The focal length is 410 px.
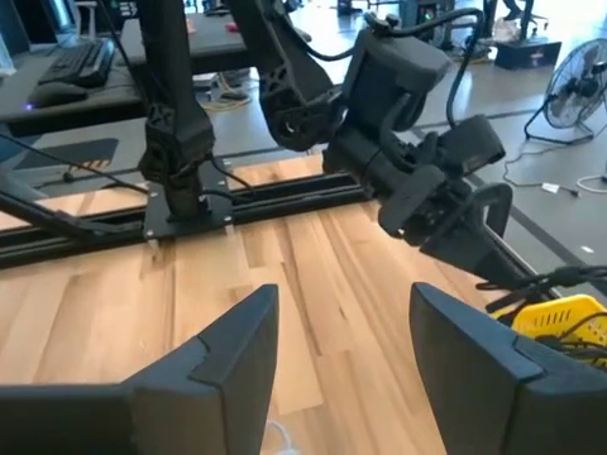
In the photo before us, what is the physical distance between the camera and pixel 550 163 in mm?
2393

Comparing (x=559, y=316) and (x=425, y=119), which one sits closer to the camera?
(x=559, y=316)

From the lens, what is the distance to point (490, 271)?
1.056ft

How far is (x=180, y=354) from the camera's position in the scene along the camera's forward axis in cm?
6.7

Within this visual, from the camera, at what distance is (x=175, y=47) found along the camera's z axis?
44.2 cm

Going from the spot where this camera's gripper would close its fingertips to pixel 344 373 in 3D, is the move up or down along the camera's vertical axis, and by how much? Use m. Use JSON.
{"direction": "down", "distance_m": 0.121}

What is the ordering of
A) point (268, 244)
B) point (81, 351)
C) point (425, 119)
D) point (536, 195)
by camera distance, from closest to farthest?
point (81, 351)
point (268, 244)
point (536, 195)
point (425, 119)

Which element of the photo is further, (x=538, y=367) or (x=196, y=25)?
(x=196, y=25)

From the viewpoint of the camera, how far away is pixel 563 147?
2559 millimetres

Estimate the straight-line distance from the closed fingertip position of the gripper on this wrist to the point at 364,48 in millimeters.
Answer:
278

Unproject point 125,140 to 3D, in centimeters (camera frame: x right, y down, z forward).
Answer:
(-131.5, -64.2, 305.3)

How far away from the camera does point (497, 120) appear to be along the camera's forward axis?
116.52 inches

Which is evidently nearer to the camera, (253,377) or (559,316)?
(253,377)

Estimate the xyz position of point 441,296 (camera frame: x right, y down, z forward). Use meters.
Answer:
(0.032, 0.016, 0.095)

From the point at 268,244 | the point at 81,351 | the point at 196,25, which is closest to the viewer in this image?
the point at 81,351

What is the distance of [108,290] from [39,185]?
2.469 m

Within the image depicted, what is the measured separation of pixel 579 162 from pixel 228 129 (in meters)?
2.360

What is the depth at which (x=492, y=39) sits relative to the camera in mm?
4037

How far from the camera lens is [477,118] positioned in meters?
0.333

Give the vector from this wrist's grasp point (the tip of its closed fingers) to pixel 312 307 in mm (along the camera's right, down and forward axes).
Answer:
(-1, 71, 354)

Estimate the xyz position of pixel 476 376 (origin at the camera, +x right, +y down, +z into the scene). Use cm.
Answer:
(3.1, 2.7, 7.3)

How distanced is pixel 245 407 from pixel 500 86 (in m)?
4.054

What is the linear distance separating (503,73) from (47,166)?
12.678 feet

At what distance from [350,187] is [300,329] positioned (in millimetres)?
274

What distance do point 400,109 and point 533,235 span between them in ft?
5.984

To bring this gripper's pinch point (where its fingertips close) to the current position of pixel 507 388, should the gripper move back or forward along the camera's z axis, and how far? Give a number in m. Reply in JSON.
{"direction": "back", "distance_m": 0.045}

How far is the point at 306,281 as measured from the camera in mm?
498
